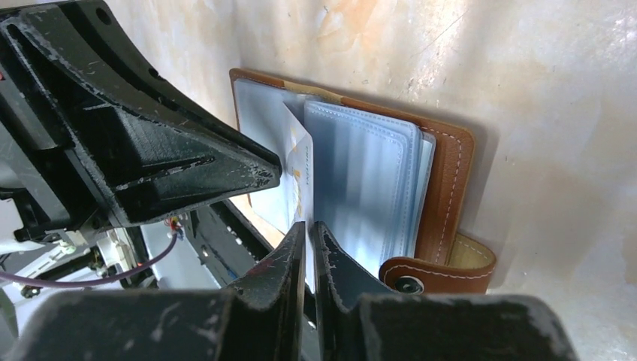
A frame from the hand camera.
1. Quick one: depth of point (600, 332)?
about 0.095 meters
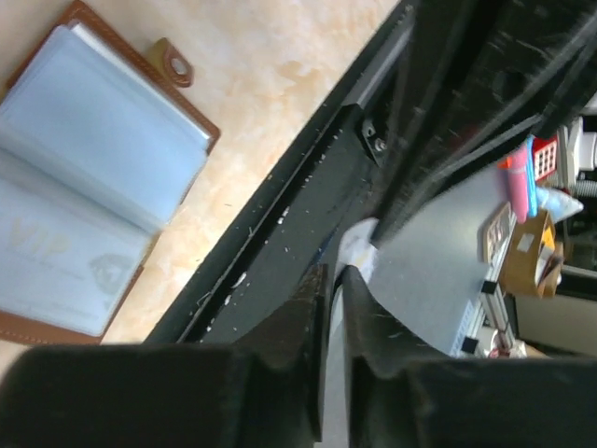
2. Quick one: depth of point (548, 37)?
about 0.096 meters
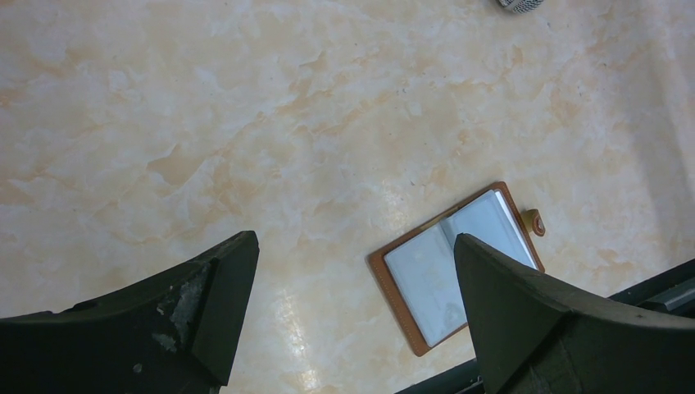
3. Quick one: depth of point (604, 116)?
about 0.395 meters
